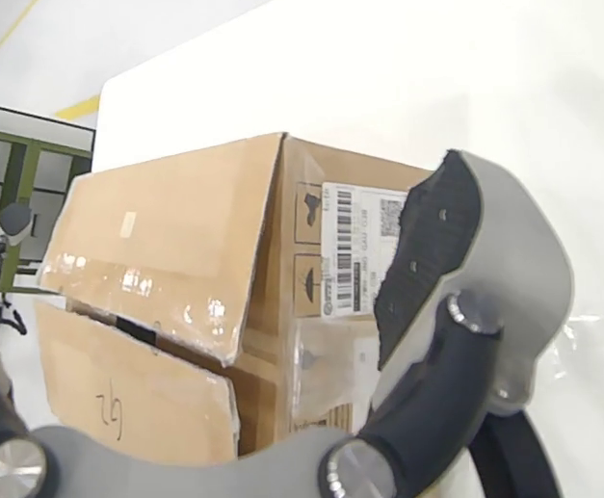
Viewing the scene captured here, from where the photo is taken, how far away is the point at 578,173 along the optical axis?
0.991 feet

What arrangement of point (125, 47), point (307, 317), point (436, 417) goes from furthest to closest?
point (125, 47), point (307, 317), point (436, 417)

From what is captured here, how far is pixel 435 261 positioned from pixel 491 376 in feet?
0.067

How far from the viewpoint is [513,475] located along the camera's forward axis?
84mm

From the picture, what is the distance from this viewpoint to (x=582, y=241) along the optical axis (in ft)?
0.996

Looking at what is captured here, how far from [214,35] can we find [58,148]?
1.519 m

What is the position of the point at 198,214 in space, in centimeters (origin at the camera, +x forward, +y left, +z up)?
(27.3, 6.4, 2.0)

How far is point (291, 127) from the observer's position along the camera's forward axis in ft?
1.508

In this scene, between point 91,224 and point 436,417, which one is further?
point 91,224

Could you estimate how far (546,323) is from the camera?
0.085 metres

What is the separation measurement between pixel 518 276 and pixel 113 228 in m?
0.314

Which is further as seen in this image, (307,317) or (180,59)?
(180,59)

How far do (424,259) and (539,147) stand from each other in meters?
0.267

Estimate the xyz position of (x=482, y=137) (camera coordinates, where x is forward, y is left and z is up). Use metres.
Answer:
(0.340, -0.124, 0.078)

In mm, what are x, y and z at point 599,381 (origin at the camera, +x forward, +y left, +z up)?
(302, -165, -74)

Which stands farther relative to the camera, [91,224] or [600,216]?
[91,224]

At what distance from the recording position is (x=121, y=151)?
0.729m

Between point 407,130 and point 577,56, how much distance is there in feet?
0.406

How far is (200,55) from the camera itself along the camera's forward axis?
576 mm

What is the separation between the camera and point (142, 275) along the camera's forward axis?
0.974 feet

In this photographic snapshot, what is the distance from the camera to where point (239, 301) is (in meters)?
0.233

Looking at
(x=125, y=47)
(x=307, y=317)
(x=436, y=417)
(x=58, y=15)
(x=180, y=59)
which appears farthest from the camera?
(x=58, y=15)

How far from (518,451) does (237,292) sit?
0.539 ft
